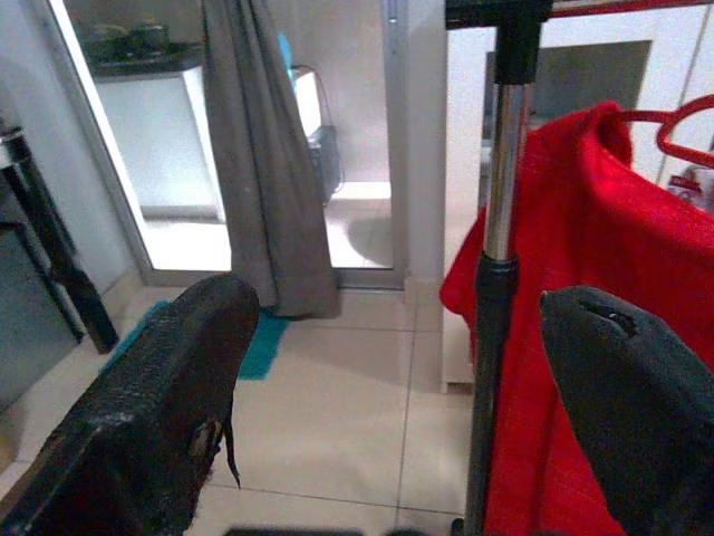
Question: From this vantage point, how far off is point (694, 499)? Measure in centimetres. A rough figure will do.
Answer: 6

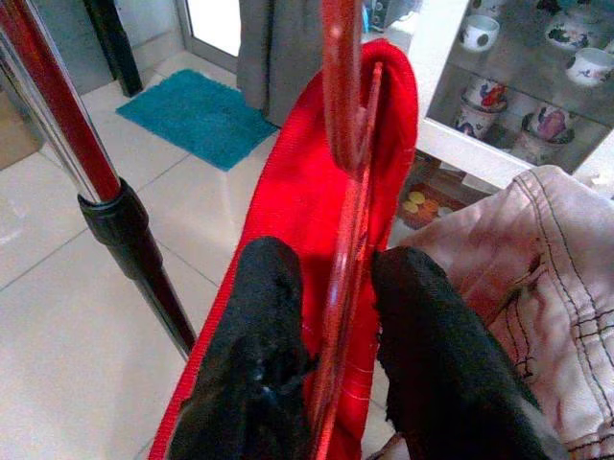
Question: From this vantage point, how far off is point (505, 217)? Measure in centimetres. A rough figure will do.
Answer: 25

